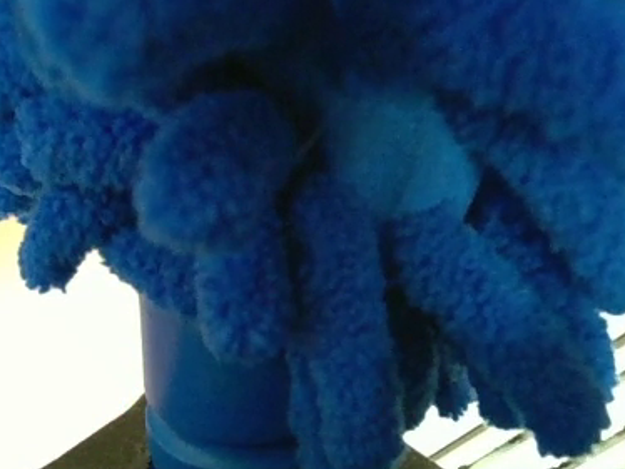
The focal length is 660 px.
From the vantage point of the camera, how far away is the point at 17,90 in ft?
0.204

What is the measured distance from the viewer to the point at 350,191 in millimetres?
63

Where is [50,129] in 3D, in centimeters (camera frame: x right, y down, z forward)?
(-2.5, -1.0, 6.1)

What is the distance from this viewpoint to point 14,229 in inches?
16.70

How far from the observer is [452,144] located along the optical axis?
64 millimetres

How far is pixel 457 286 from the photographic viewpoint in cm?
6.6

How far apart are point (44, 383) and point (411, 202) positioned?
1.444 ft

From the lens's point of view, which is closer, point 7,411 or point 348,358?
point 348,358

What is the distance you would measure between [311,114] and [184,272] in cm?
2.0

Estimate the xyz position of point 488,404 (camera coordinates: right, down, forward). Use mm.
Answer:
(19, 18, 71)

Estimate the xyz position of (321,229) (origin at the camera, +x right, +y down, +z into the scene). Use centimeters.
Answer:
(0.1, 0.0, 6.2)

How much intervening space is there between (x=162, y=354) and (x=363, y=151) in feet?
0.109

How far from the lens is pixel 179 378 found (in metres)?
0.074

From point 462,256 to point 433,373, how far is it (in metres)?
0.015

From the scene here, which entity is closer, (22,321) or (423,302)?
(423,302)

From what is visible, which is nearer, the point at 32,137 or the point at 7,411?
the point at 32,137

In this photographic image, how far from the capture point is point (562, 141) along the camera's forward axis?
2.37 inches

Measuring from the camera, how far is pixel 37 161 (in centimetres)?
6.2

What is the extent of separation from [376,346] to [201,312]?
1.7cm

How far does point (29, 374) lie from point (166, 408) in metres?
0.417

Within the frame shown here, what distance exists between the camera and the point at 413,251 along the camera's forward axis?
0.066 meters
